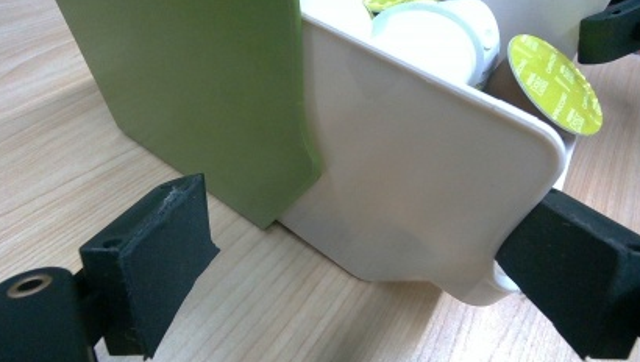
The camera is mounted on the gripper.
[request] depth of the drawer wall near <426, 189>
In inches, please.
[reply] 3.4 in
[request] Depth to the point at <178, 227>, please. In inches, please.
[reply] 3.1 in
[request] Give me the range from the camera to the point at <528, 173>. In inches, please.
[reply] 2.7 in
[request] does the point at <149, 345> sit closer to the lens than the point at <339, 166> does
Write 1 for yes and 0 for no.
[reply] 1
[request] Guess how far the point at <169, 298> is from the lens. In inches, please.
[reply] 3.0 in
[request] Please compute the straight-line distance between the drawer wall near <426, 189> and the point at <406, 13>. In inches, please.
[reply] 3.8 in
